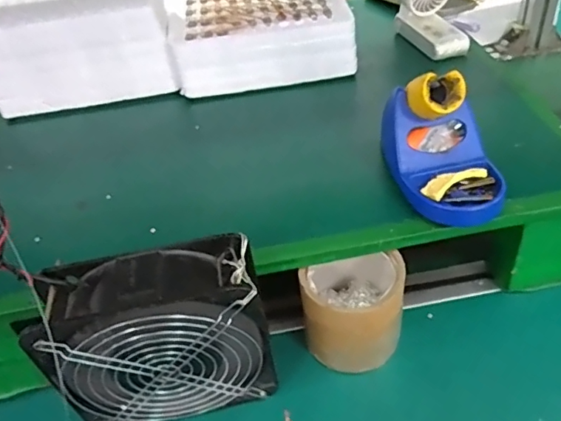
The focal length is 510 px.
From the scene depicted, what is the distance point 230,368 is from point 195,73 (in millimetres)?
324

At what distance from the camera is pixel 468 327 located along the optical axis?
44.9cm

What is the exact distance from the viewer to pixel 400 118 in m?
0.43

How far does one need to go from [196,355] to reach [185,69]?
1.047 ft

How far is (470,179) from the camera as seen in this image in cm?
40.7

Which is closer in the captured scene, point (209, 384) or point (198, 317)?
point (198, 317)

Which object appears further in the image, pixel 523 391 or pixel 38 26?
pixel 38 26

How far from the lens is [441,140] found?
17.42 inches

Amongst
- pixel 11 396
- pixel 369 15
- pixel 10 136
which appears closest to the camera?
pixel 11 396

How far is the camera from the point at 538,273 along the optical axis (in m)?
0.46

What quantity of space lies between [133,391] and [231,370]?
7.2 centimetres

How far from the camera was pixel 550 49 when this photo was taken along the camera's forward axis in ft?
2.60

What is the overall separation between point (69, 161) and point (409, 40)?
433mm

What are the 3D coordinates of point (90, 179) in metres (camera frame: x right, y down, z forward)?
(-0.198, -0.032, 0.544)

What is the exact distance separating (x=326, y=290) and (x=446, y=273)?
0.13 m

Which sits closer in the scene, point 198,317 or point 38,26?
point 198,317

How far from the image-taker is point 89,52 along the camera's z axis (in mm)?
543

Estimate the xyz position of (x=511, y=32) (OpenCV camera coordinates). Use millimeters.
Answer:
(368, -285, 797)

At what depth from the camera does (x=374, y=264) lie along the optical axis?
0.46 meters

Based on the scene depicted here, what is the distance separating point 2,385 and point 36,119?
0.978ft

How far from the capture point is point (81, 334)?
32.9cm

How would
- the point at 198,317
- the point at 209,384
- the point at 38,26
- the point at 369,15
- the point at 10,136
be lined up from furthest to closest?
the point at 369,15
the point at 10,136
the point at 38,26
the point at 209,384
the point at 198,317

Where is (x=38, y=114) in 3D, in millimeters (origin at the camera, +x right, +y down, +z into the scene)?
(-273, -108, 595)
